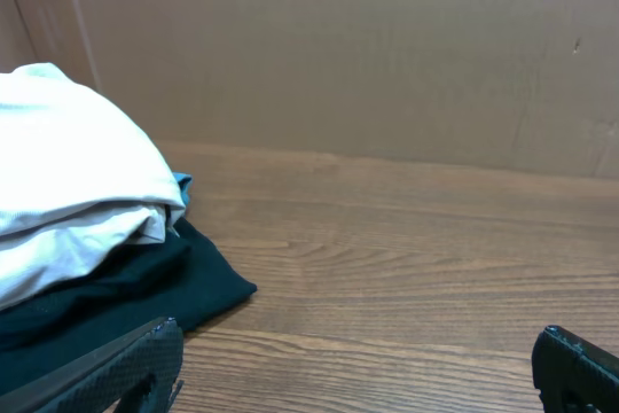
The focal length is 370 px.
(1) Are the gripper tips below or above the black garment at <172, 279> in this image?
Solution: Below.
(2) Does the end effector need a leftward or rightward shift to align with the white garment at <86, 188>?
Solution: Left.
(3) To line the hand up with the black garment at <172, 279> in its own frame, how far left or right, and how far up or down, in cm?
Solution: Left 14.9 cm, down 10.7 cm.
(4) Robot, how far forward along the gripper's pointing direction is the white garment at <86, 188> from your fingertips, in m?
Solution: ~0.150 m.
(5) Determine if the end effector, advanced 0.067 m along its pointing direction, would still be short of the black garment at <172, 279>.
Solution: Yep.
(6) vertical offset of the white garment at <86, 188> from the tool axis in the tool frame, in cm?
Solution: Down 2.3 cm.
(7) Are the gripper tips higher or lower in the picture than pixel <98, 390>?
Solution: Higher.
